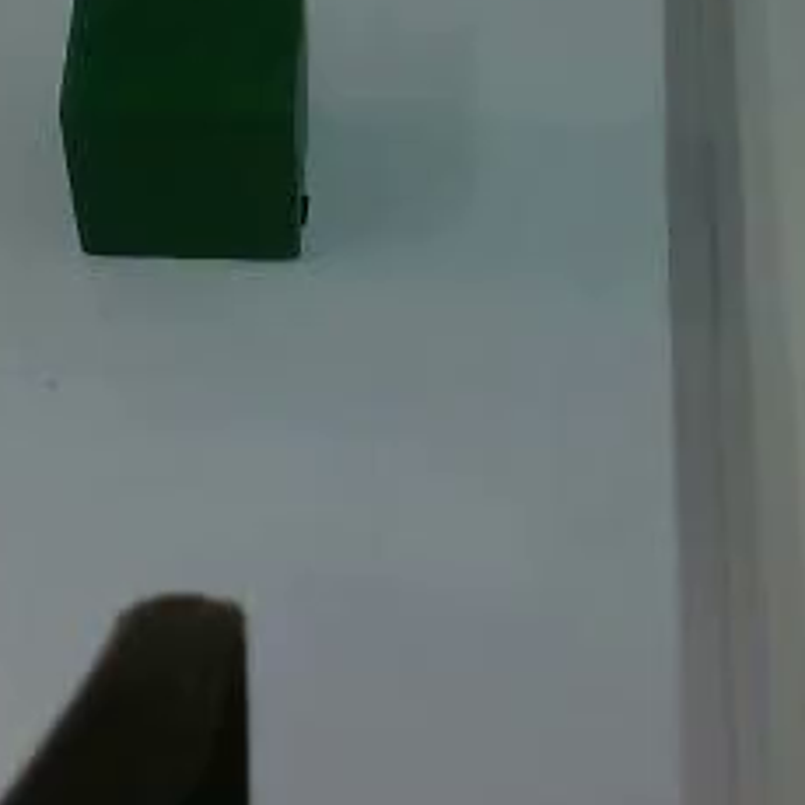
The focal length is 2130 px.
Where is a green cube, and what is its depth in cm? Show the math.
Position in the image: (183, 68)
Opposite edges: (61, 101), (302, 101)
Size in the image = 302 − 61 = 241 px
Actual size ≈ 4.9 cm
Distance = focal length × actual size / size in the image = 2130 × 4.9 / 241 = 43.3 cm
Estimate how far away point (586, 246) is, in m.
0.469
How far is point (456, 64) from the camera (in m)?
0.505
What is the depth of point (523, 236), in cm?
47.1
